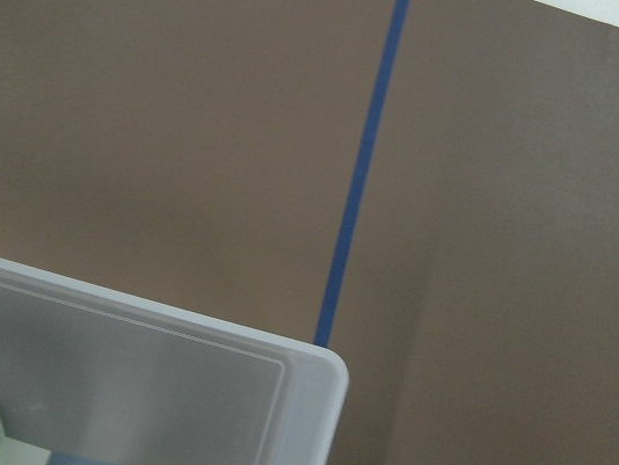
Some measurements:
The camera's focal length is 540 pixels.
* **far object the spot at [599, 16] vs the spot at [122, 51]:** The spot at [599, 16].
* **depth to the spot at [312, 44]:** 38.5 cm.
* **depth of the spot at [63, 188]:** 34.0 cm.
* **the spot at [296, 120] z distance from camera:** 37.4 cm.
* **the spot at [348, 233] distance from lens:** 36.9 cm.
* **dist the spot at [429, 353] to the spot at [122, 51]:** 29.1 cm.
